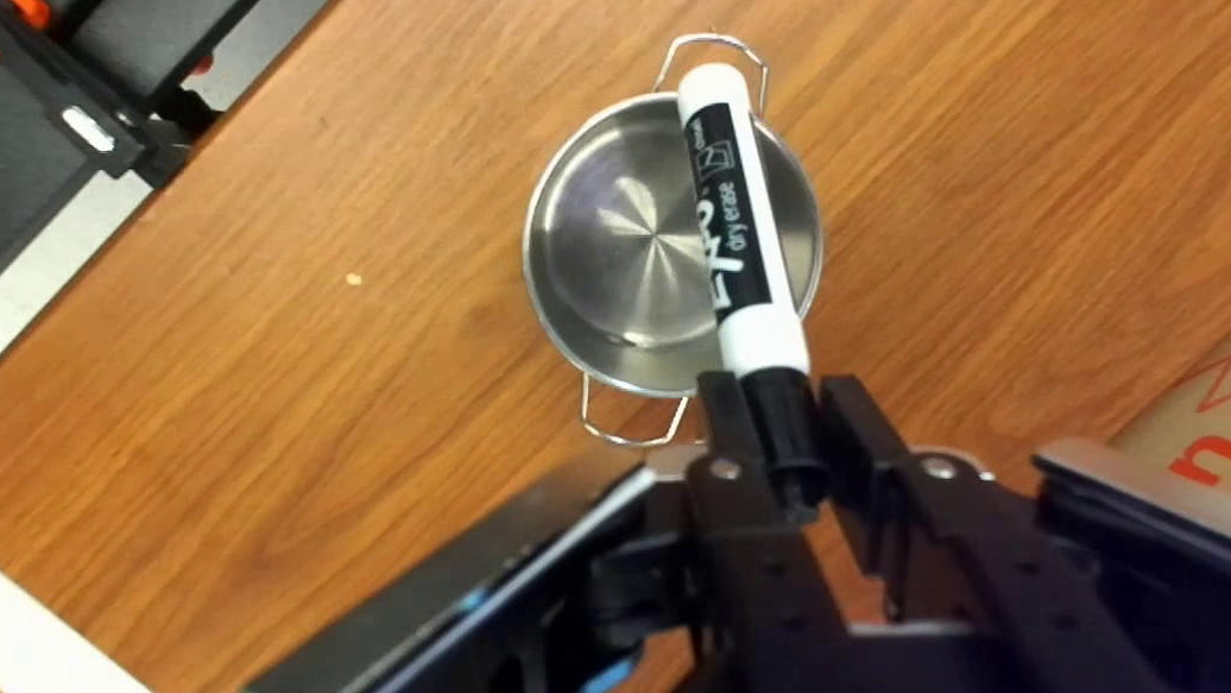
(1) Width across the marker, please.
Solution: 0.017 metres or so.
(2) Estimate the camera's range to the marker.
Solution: The camera is 0.172 metres from the marker.
